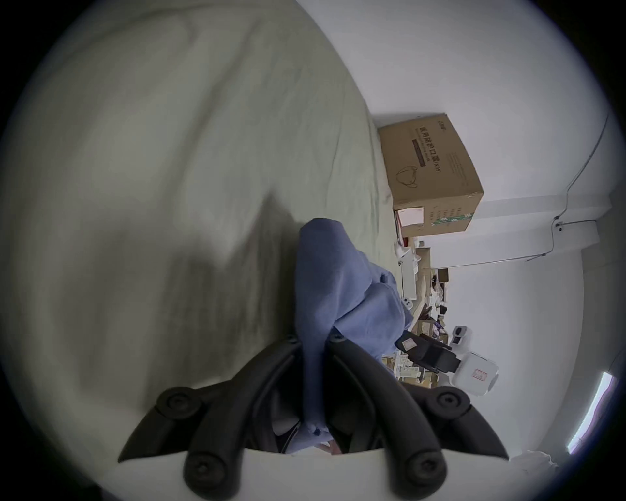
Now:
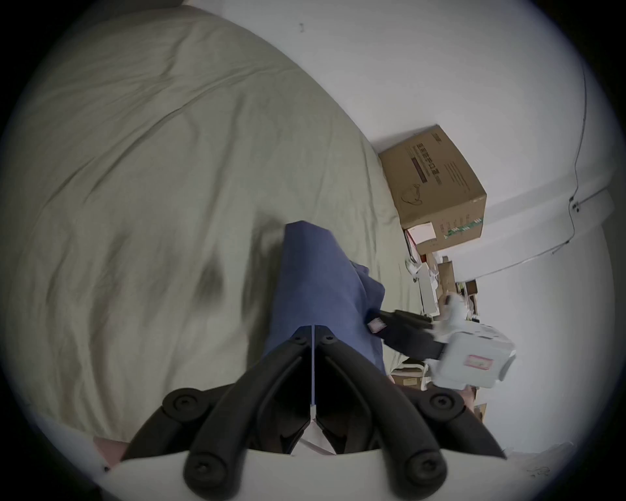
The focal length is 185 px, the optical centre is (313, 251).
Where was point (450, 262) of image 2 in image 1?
[428, 249]
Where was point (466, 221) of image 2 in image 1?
[456, 213]
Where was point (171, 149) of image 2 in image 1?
[150, 51]
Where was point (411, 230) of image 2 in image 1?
[401, 212]
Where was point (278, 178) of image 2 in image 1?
[296, 124]
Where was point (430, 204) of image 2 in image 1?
[425, 190]
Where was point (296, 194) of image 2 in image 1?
[315, 150]
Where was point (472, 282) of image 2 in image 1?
[445, 270]
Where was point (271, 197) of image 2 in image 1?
[288, 145]
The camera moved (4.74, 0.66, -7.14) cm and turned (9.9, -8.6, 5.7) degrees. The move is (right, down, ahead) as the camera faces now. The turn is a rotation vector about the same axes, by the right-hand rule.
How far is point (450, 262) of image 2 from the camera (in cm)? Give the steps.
In image 1: (428, 249)
Lens distortion: too large to triangulate
Depth ≈ 156.0 cm
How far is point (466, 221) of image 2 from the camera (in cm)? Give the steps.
In image 1: (456, 213)
Lens distortion: too large to triangulate
Depth ≈ 79.9 cm
